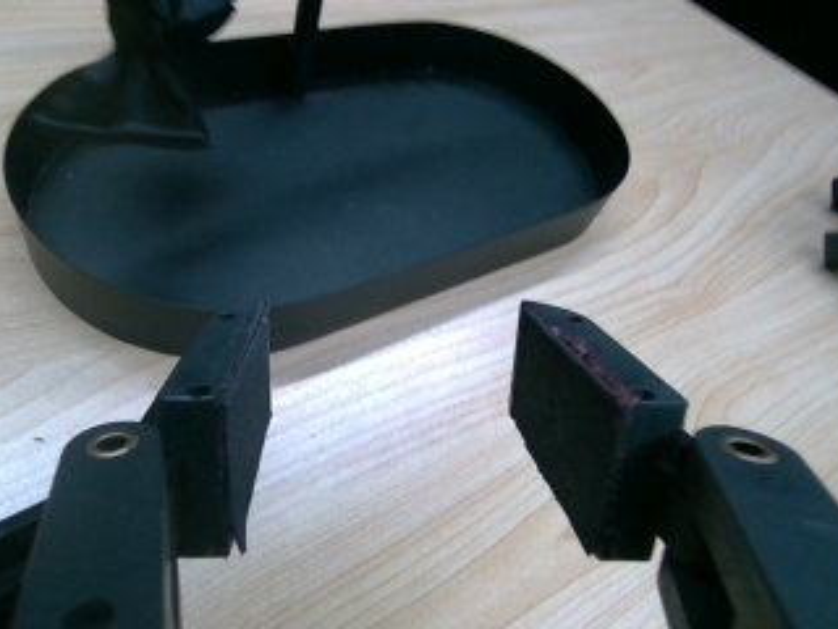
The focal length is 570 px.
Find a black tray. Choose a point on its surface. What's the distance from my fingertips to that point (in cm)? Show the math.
Where the fingertips would meet: pixel (386, 352), depth ≈ 11.4 cm
Black tray: pixel (394, 174), depth ≈ 28.4 cm
Ahead = object depth − fingertip depth = 28.4 − 11.4 = 17.0 cm
Right of the fingertips ≈ 1.8 cm
Down from the fingertips ≈ -7.8 cm
Distance = √(ahead² + right² + down²) = √(17.0² + 1.8² + (-7.8)²) = 18.8 cm
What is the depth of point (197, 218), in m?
0.241
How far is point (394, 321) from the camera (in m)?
0.231
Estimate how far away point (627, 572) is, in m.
0.186
